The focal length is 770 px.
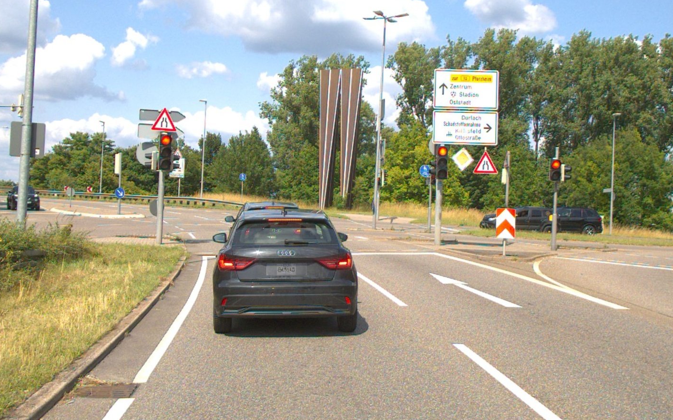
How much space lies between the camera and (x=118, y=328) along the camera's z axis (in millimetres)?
8720

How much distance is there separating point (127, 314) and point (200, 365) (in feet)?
9.12

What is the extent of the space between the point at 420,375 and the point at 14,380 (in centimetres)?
337

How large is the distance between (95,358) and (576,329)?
19.4 feet

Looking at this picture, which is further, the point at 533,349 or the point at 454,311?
the point at 454,311

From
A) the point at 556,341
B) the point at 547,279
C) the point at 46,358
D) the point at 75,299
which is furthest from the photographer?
the point at 547,279

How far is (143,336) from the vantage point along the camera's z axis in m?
8.74

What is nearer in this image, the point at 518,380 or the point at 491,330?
the point at 518,380

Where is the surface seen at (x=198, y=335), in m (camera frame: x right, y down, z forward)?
(-1.59, 1.38, 8.78)

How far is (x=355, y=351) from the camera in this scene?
8.00 m

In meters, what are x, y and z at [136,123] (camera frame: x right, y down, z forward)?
(-6.40, -2.64, 24.37)

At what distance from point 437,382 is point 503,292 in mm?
6985

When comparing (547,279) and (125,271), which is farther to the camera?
(547,279)

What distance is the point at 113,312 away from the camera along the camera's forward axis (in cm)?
936

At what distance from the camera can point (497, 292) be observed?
525 inches

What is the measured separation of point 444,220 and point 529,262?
119 feet

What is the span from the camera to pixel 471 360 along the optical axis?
759 cm

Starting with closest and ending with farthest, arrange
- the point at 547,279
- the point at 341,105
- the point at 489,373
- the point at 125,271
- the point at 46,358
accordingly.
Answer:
the point at 46,358 → the point at 489,373 → the point at 125,271 → the point at 547,279 → the point at 341,105

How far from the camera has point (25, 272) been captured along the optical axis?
10983mm

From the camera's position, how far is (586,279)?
1592 centimetres

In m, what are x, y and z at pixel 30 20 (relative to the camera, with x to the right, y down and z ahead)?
(-5.42, -3.21, 13.43)

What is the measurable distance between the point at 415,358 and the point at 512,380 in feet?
3.90

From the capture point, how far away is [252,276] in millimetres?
8728
